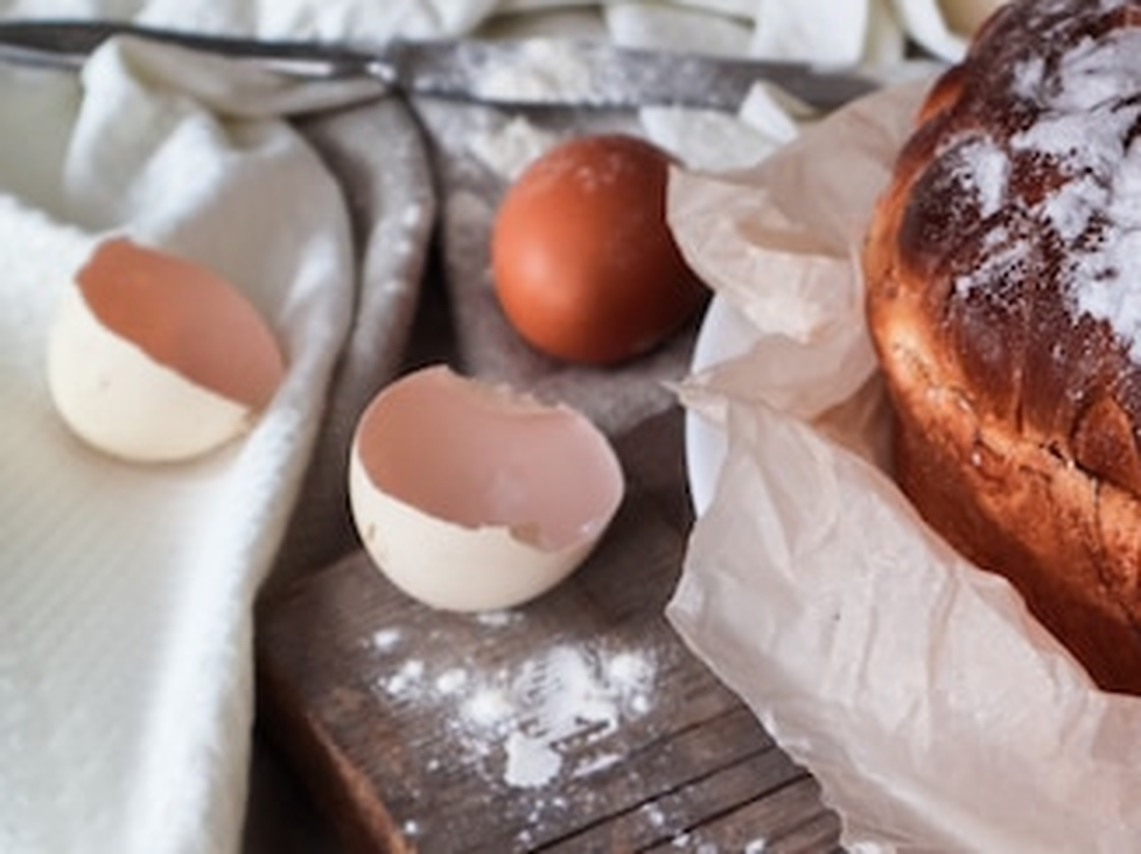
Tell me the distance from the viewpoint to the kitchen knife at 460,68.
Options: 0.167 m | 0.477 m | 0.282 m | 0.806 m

0.806 m

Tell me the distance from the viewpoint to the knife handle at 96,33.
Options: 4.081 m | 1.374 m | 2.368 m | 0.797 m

0.797 m

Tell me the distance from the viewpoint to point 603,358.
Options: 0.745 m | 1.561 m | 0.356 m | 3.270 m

0.745 m

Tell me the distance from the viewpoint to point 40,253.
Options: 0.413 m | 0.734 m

0.734 m

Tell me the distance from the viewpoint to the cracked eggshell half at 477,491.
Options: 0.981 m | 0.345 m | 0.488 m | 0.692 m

0.692 m

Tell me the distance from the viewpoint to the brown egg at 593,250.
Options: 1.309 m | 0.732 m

0.732 m

